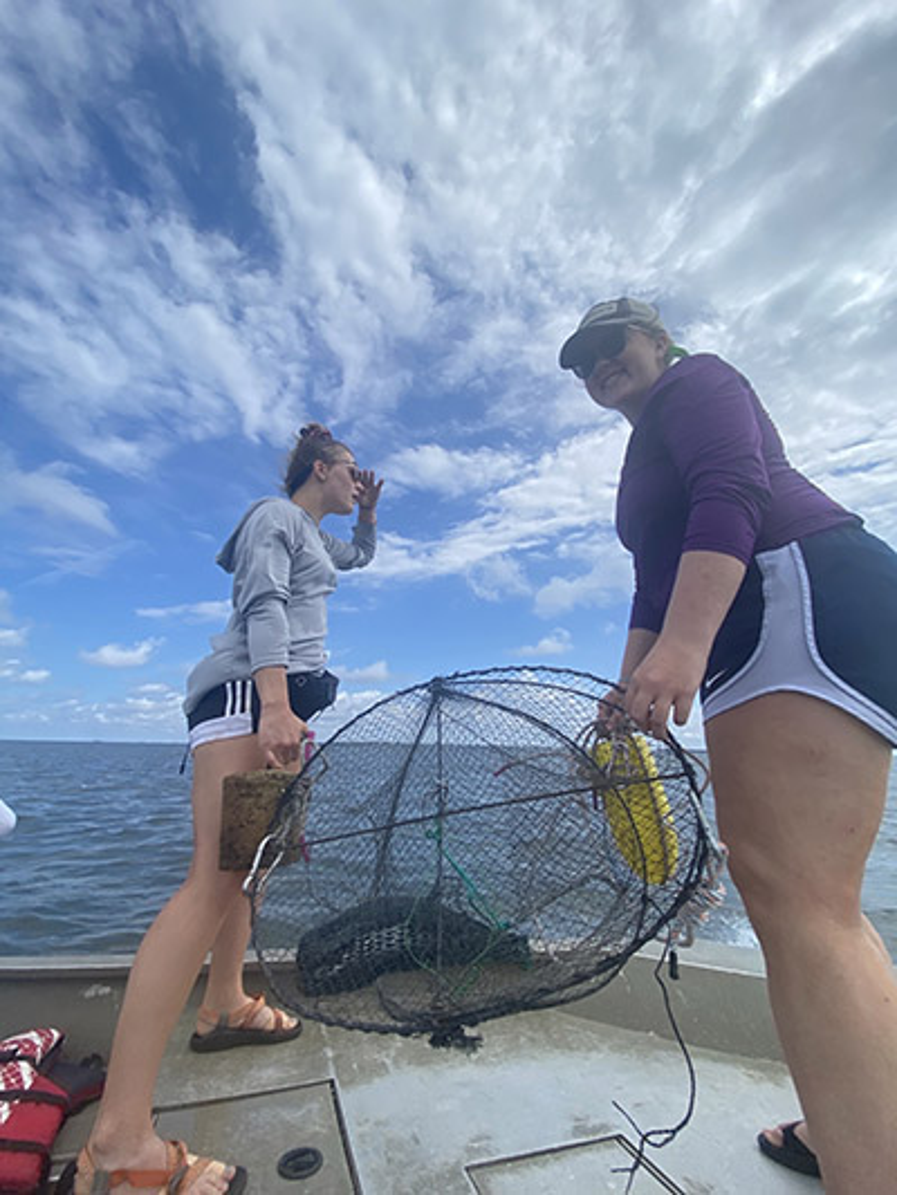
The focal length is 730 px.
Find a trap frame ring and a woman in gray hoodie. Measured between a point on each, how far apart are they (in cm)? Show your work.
Trap frame ring: pixel (447, 810), depth ≈ 138.9 cm
Woman in gray hoodie: pixel (234, 740), depth ≈ 139.4 cm
Difference in the image plane ≈ 42.8 cm
Depth difference = 139.4 − 138.9 = 0.5 cm
Straight-line distance = √(difference in the image plane² + depth difference²) = √(42.8² + 0.5²) = 42.8 cm
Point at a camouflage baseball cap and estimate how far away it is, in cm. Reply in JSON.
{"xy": [602, 321], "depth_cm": 133.1}
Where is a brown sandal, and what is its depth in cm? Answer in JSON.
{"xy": [146, 1180], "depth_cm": 111.1}
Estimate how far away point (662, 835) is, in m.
1.166
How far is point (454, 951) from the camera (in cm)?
170.4
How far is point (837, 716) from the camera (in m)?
0.965
